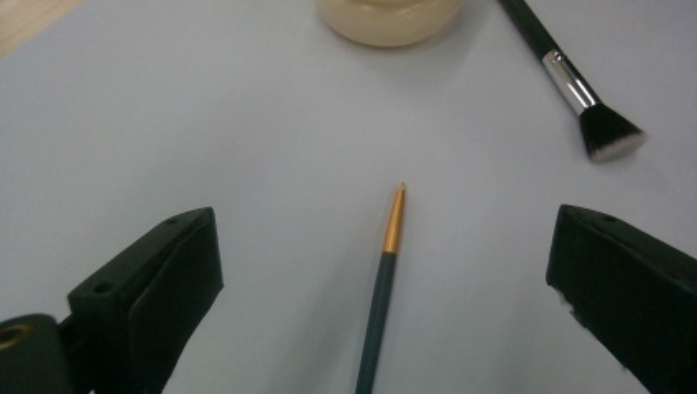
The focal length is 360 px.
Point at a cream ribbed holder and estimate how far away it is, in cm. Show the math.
Position in the image: (375, 22)
Edge pixels: (327, 23), (447, 23)
Apparent size = 447 - 327 = 120 px
Real size ~ 7.6 cm
Depth = focal length * real size / apparent size = 360 * 7.6 / 120 = 22.8 cm
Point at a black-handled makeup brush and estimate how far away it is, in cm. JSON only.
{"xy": [613, 137], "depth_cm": 18.3}
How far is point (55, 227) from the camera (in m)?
0.188
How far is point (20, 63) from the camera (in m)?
0.240
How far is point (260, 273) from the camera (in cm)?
17.5
